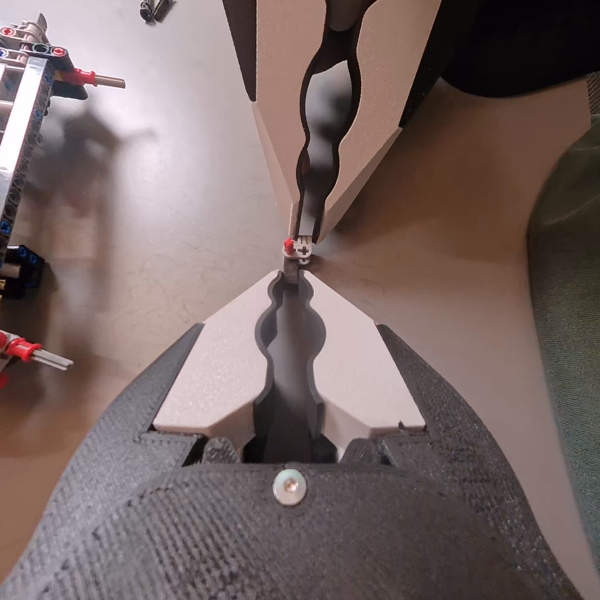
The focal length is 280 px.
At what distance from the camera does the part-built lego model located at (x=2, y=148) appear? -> Roughly 12.0 cm from the viewpoint.
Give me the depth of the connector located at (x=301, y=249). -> It's roughly 14.7 cm from the lens.
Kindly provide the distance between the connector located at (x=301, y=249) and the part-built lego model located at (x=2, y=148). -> Best guess: 14.3 cm.
